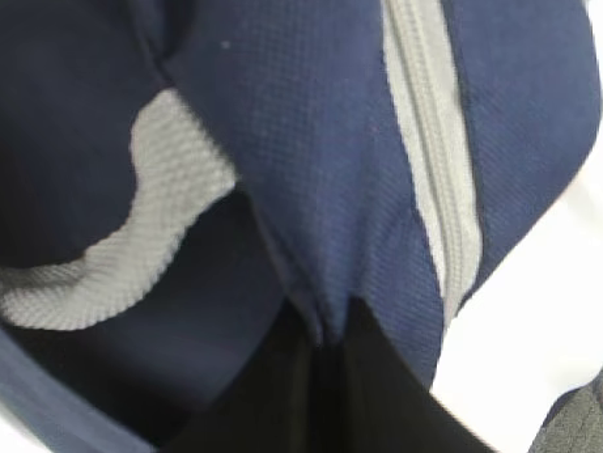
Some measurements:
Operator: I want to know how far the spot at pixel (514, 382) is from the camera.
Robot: 43.6 centimetres
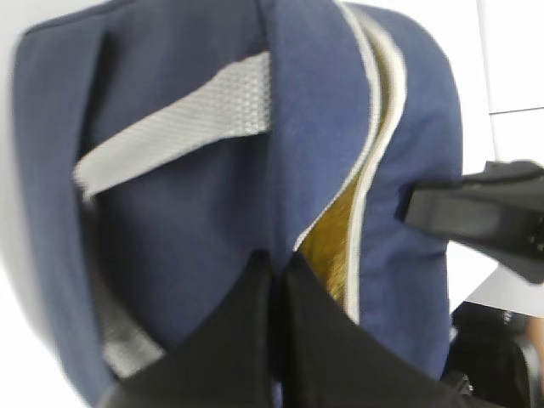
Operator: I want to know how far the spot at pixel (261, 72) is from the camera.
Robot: 10.5 centimetres
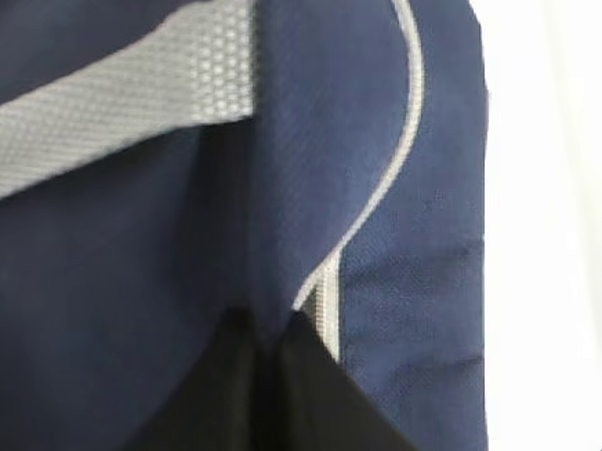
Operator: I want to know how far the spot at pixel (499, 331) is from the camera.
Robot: 50.3 centimetres
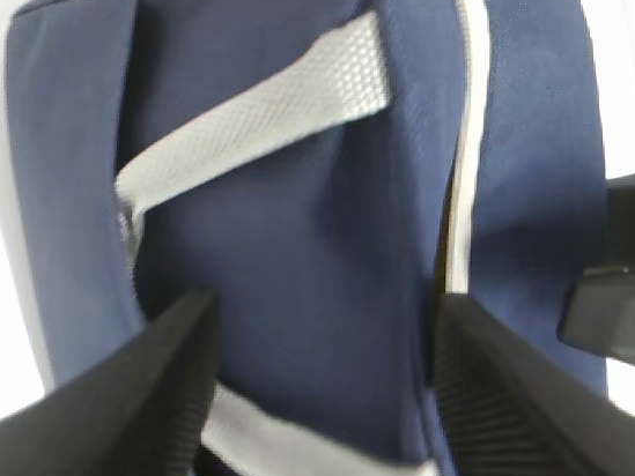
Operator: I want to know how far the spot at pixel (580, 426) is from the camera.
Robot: 7.2 centimetres
